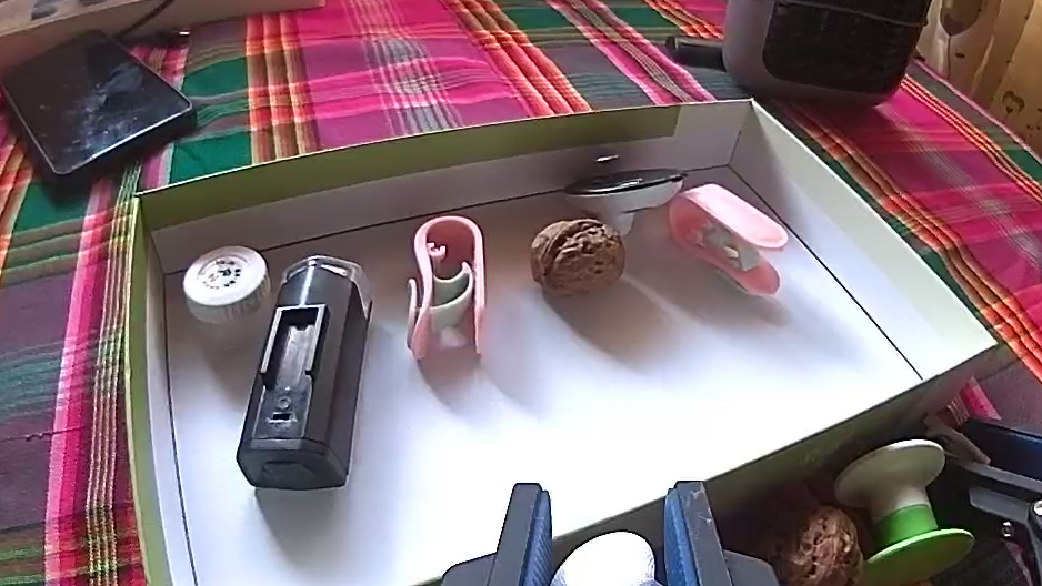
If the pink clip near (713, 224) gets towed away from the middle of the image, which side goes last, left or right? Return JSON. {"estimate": "left"}
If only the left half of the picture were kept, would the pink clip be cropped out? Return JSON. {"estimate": "yes"}
